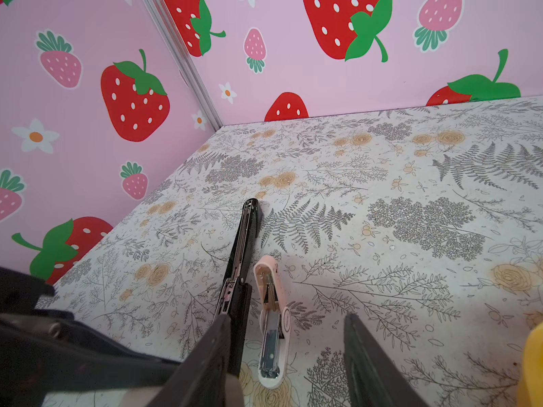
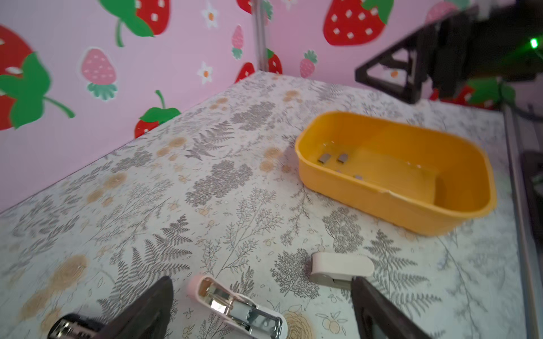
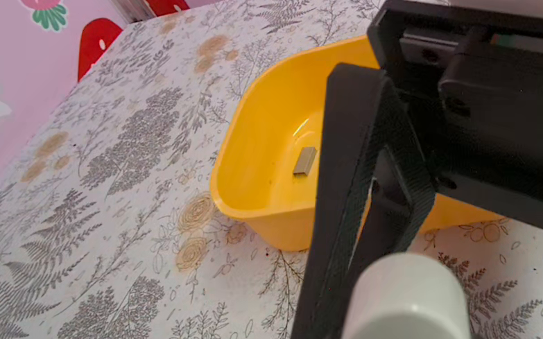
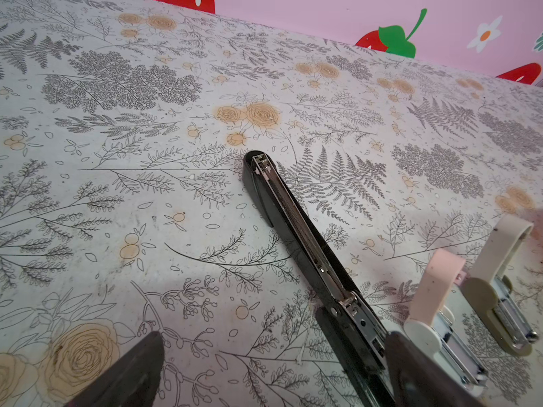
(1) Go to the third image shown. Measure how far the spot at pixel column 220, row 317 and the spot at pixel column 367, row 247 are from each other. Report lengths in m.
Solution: 0.243 meters.
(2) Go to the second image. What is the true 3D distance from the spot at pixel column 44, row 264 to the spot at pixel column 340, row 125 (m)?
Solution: 0.533 meters.
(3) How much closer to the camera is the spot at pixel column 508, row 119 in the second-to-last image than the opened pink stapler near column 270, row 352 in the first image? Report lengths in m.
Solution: 0.119 meters.
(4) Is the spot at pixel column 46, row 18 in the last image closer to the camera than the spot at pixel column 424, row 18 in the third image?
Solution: No.
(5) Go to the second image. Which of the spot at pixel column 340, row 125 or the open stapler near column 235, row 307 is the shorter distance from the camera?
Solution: The open stapler near column 235, row 307.
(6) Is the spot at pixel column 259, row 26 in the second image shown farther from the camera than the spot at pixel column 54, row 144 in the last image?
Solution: Yes.
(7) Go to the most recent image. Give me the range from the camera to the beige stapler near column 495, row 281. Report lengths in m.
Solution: 0.194 meters.
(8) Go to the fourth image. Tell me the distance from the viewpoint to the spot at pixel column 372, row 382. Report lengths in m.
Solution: 0.141 meters.
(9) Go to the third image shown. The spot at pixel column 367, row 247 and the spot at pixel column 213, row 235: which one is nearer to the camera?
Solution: The spot at pixel column 367, row 247.
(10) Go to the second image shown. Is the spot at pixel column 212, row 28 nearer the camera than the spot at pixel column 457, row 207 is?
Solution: No.
